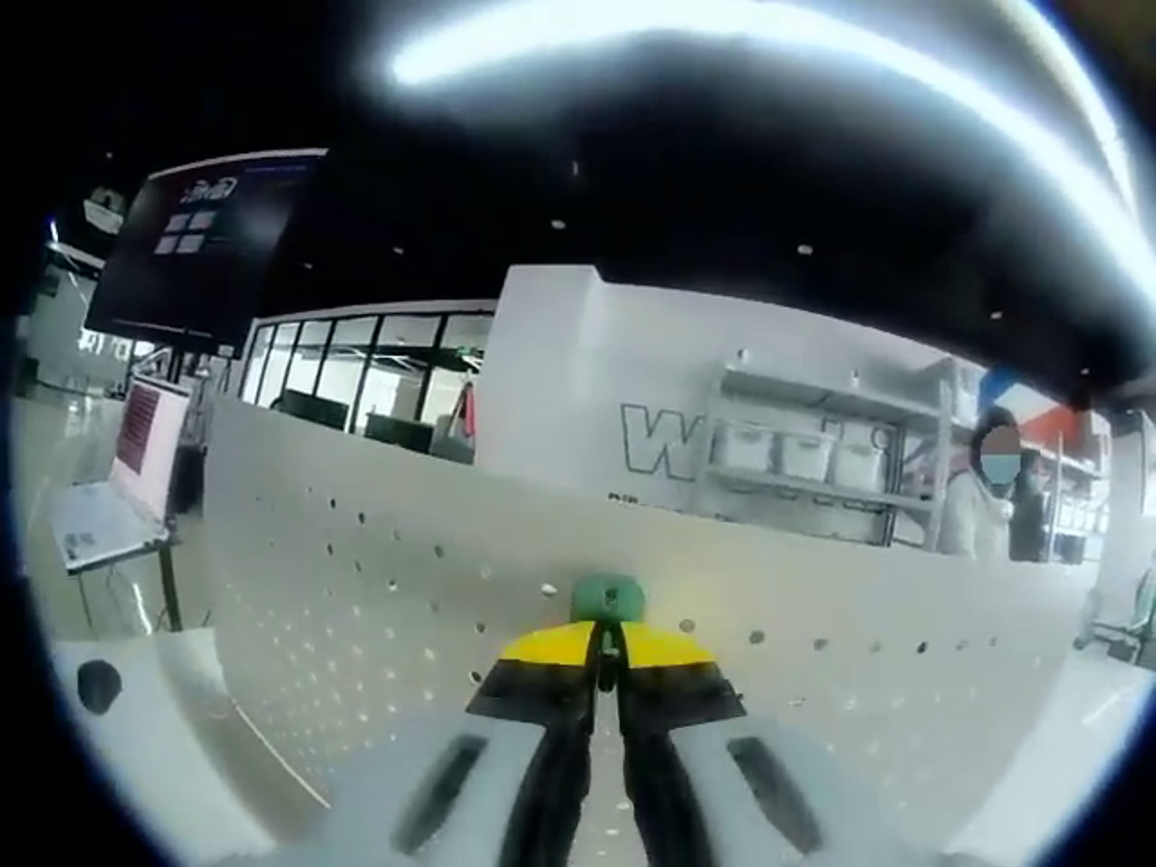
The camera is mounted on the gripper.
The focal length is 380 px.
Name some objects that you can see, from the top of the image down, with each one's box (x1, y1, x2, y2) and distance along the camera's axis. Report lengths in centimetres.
metal wall shelf: [721, 365, 939, 428]; 193.8 cm
black computer monitor: [275, 388, 349, 430]; 228.7 cm
black computer monitor: [365, 414, 434, 453]; 283.8 cm
white storage bin: [713, 423, 775, 471]; 188.5 cm
white storage bin: [778, 432, 836, 482]; 179.7 cm
white storage bin: [831, 443, 883, 491]; 175.0 cm
metal wall shelf: [708, 464, 934, 513]; 190.1 cm

